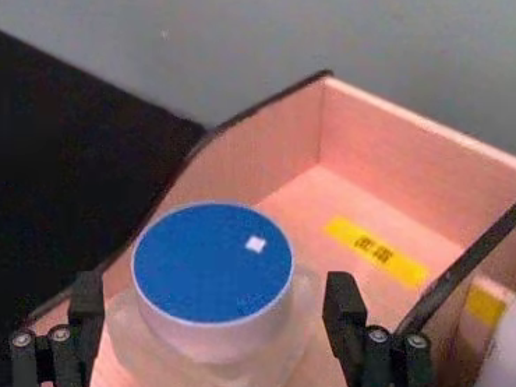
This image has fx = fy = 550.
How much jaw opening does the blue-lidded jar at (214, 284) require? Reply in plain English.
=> Side to side, the width of the blue-lidded jar at (214, 284) is about 43 mm.
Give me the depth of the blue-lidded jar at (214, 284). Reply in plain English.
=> The blue-lidded jar at (214, 284) appears at a camera distance of 149 mm.
